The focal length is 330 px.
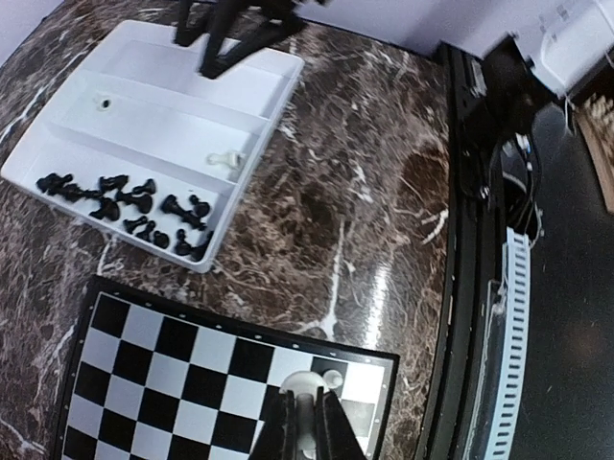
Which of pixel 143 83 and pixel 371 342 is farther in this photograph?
pixel 143 83

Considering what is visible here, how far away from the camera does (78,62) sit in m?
0.354

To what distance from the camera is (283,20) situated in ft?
0.617

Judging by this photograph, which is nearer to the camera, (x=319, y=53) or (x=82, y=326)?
(x=82, y=326)

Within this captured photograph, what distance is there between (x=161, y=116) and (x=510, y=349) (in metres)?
0.467

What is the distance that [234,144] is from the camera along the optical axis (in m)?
0.332

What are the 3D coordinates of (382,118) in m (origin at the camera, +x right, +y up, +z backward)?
(0.102, 0.138, -0.378)

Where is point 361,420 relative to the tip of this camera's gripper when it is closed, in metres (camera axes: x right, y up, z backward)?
(0.050, -0.105, -0.150)

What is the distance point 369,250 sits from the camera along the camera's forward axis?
0.315m

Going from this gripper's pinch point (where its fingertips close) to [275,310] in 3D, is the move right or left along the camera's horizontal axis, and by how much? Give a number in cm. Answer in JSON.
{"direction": "left", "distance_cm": 2.2}

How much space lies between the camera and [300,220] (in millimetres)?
316

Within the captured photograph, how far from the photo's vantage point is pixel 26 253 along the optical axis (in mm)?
261

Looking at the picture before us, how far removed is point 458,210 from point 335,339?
203mm

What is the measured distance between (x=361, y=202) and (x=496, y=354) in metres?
0.221

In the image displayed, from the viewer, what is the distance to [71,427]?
0.661 ft

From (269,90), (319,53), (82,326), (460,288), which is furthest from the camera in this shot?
(319,53)

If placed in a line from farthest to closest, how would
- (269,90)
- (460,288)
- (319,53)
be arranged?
(319,53), (269,90), (460,288)

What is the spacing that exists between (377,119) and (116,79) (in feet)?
1.041

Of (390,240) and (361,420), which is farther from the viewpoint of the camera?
(390,240)

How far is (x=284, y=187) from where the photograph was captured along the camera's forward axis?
0.326 m

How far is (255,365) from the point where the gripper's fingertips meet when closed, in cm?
17.0

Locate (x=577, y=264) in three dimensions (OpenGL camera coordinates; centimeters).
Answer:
(39.1, -4.7, -34.6)

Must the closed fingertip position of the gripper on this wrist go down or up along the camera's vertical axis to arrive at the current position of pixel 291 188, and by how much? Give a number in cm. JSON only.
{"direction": "up", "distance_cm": 9.7}

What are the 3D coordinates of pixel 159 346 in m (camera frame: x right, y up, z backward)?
(-0.114, -0.094, -0.242)

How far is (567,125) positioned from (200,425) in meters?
0.724

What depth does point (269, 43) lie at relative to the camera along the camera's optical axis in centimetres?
20.3

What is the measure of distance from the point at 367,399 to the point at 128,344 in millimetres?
206
